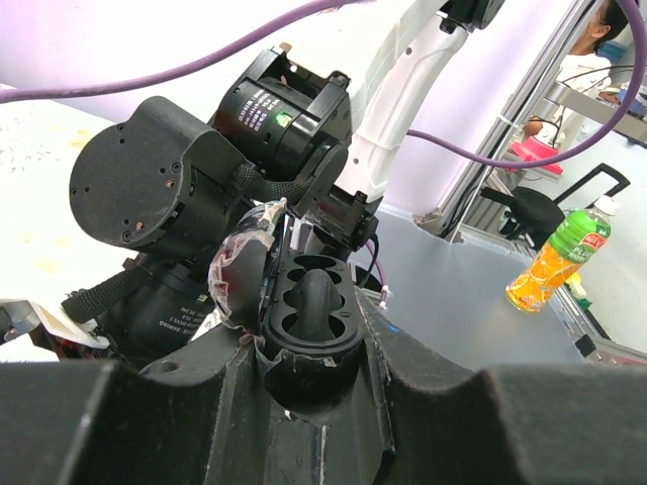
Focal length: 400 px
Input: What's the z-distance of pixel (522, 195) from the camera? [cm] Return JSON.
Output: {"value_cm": 181.0}
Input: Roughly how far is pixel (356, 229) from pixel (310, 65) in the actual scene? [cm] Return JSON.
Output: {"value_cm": 24.7}
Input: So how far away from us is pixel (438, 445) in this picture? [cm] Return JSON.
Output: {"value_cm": 3.0}
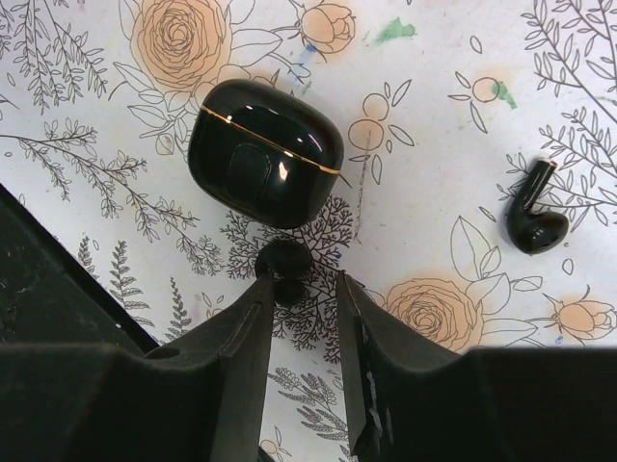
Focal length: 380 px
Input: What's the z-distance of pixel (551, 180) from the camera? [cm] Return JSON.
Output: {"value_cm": 12.8}
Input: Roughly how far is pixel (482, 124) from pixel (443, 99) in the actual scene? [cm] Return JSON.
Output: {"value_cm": 1.6}
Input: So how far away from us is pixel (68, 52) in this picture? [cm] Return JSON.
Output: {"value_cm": 15.5}
